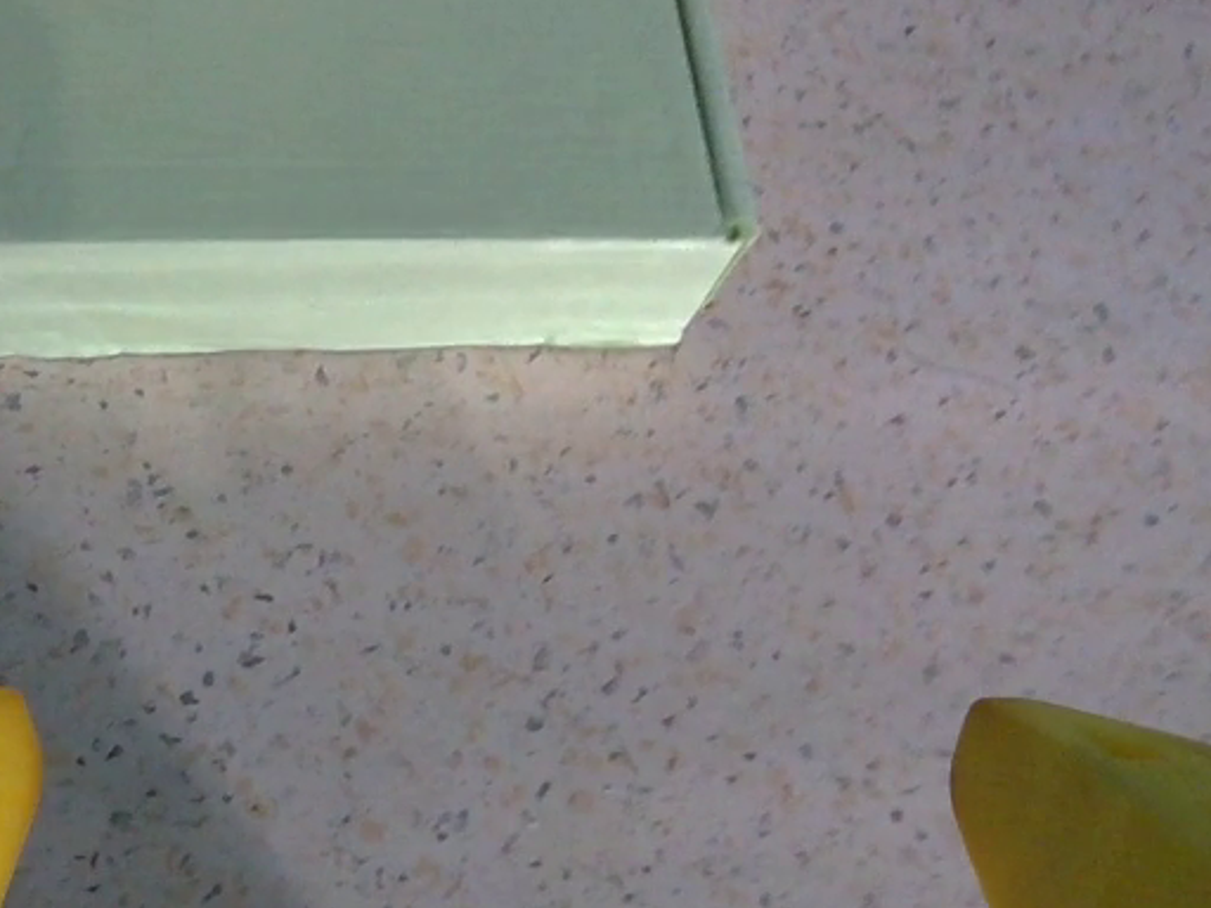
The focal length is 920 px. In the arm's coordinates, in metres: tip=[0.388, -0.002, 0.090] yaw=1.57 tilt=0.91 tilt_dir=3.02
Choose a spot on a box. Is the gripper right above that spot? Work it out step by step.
Box: at (285, 93)
Where the gripper would land: (425, 783)
Offset right in the picture ≈ -0.032 m
Offset up in the picture ≈ 0.112 m
Picture right, in the arm's axes = (cos(yaw), sin(yaw)) = (cos(1.57), sin(1.57)) = (0.001, 1.000)
Picture up, in the arm's axes = (-sin(yaw), cos(yaw)) = (-1.000, 0.001)
Move = offset right × picture right + offset up × picture up = -0.032 × (0.001, 1.000) + 0.112 × (-1.000, 0.001) = (-0.112, -0.032) m
Goal = tip + move = (0.388, -0.002) + (-0.112, -0.032) = (0.276, -0.034) m
Length of the move = √((-0.112)² + (-0.032)²) = 0.116 m
Lined up (within 0.02 m)? 0.116 ≥ 0.02, so no
